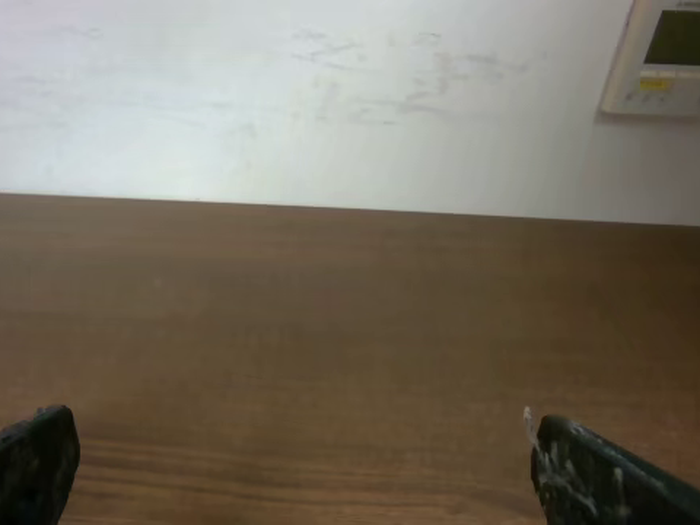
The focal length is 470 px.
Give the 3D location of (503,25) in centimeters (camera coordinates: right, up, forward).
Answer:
(16.9, 26.2, 53.5)

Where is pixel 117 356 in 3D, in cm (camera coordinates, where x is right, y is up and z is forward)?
(-17.8, -7.2, 34.6)

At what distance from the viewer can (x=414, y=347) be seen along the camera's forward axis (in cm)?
38.8

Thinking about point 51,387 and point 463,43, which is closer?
point 51,387

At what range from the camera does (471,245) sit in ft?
1.849

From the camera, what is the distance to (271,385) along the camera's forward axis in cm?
33.6

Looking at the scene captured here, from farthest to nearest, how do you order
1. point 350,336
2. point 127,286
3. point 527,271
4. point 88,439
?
point 527,271
point 127,286
point 350,336
point 88,439

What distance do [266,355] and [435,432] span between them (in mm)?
136

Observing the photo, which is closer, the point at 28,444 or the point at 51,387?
the point at 28,444

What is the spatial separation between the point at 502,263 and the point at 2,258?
526 mm

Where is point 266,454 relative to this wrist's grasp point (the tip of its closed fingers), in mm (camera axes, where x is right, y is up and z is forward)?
(-43, -83, 191)

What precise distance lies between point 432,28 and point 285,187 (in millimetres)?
253

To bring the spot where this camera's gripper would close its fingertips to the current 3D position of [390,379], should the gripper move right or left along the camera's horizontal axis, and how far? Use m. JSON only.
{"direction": "right", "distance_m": 0.037}

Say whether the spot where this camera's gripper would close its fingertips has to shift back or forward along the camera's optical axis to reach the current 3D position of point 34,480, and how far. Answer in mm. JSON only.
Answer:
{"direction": "back", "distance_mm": 22}

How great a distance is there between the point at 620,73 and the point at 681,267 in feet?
0.748

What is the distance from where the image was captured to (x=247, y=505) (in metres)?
0.256

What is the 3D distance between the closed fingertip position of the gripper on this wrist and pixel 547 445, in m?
0.047

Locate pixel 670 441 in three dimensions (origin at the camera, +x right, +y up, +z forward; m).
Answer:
(0.210, -0.118, 0.328)

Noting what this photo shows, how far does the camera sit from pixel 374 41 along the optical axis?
53.5cm

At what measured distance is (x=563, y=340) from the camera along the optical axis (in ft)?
1.363

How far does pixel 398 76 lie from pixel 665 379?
1.305ft

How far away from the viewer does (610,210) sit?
0.651 meters

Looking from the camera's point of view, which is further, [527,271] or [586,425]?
[527,271]

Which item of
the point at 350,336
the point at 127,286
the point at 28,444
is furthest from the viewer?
the point at 127,286

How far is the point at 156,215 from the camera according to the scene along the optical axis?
0.569 metres

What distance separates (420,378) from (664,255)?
1.299 feet

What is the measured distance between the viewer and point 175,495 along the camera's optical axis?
0.839 ft
